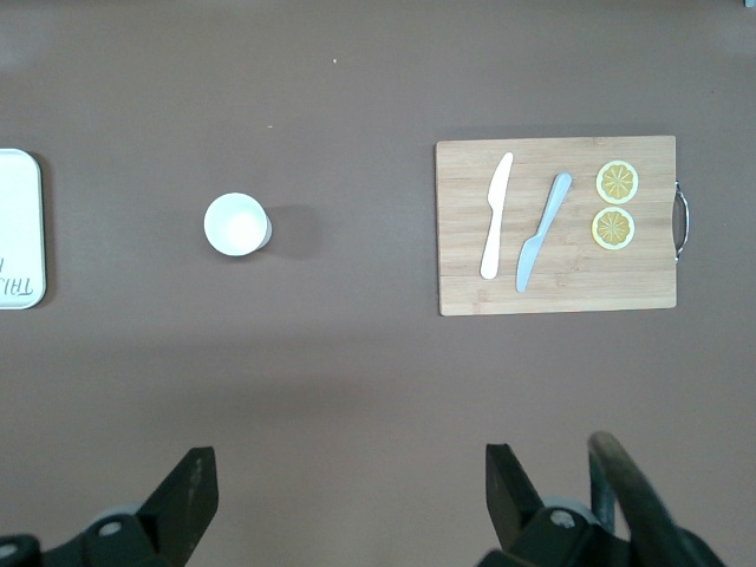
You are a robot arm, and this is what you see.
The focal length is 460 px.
Q: Tell me the distance between the camera and the white cup.
A) 55.7 centimetres B) 112.8 centimetres
A: A
Q: Move the jaws to point at the white cup: how far each way?
A) left: 16.0 centimetres, up: 8.7 centimetres B) right: 16.0 centimetres, down: 8.7 centimetres C) right: 16.0 centimetres, up: 8.7 centimetres D) left: 16.0 centimetres, down: 8.7 centimetres
A: A
